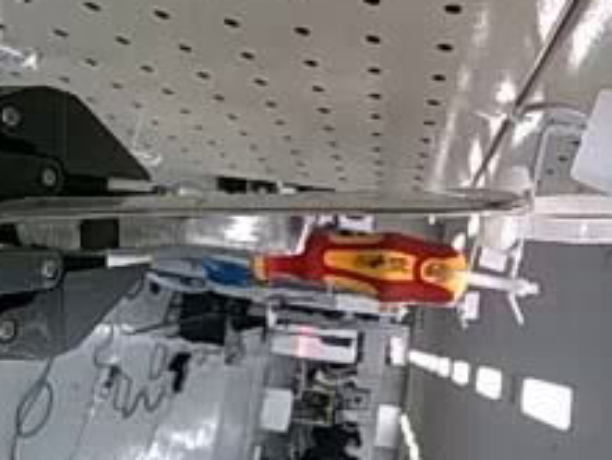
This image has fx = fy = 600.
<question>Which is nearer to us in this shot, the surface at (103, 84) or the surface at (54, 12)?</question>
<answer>surface at (54, 12)</answer>
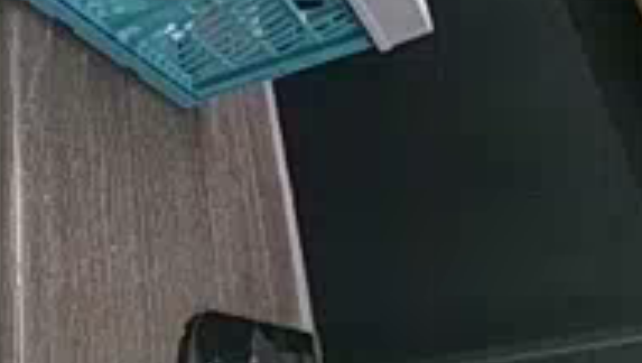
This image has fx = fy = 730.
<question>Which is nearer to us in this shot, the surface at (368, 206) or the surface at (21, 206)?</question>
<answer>surface at (21, 206)</answer>
